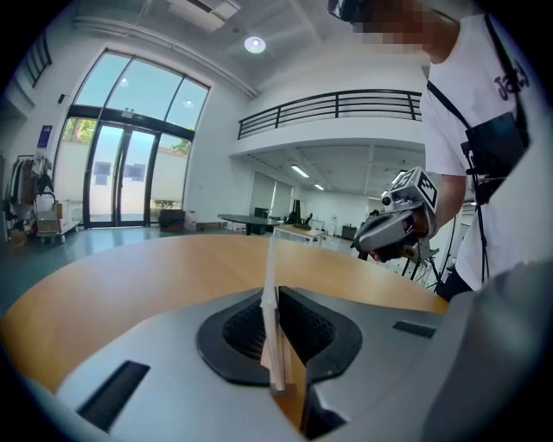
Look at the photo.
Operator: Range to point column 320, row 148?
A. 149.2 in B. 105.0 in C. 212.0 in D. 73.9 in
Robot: B.
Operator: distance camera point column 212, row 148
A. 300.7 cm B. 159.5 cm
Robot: A.
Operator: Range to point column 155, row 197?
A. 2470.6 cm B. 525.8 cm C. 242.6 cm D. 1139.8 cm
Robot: C.
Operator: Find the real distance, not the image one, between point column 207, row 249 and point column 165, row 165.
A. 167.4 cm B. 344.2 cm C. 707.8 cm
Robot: B.
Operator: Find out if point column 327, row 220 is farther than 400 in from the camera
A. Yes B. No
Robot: B.
